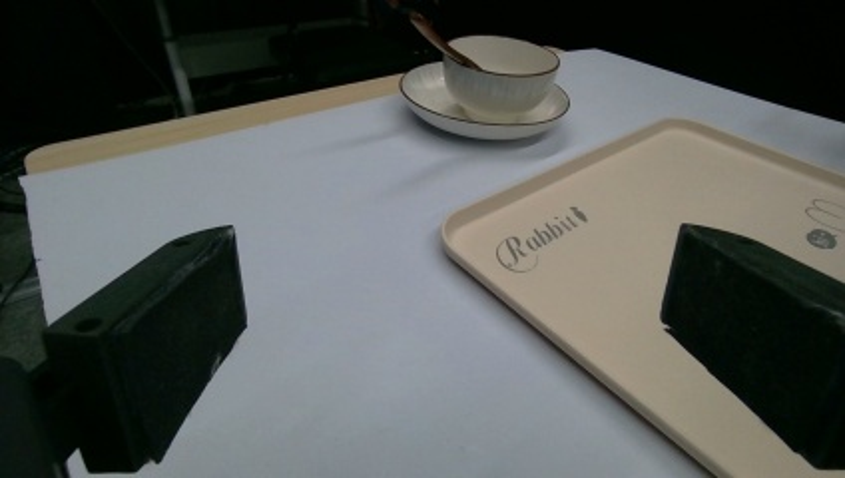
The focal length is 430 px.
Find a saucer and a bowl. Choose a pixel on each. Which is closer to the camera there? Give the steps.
Saucer: at (423, 90), depth ≈ 49.9 cm
Bowl: at (501, 92), depth ≈ 39.5 cm
Comparison: 39.5 < 49.9
Closer to the camera: bowl
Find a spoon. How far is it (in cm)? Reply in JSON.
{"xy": [423, 28], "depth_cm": 34.3}
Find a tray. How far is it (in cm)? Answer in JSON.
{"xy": [564, 241], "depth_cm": 31.6}
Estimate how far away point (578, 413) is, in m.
0.215
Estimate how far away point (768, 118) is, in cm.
55.6
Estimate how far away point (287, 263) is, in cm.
27.8
